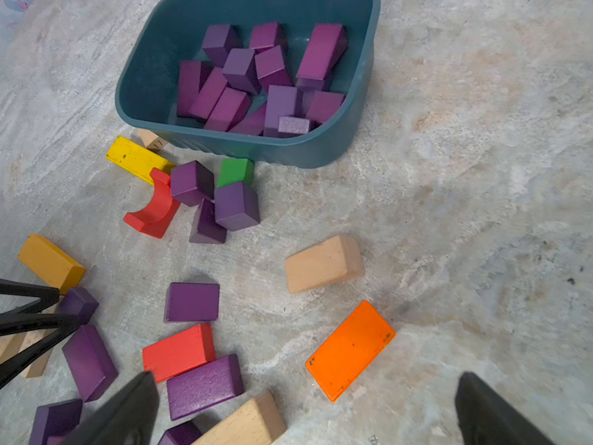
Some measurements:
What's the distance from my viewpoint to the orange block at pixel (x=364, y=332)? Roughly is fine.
About 9 inches from the camera.

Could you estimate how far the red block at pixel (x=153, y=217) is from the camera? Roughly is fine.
Looks like 13 inches.

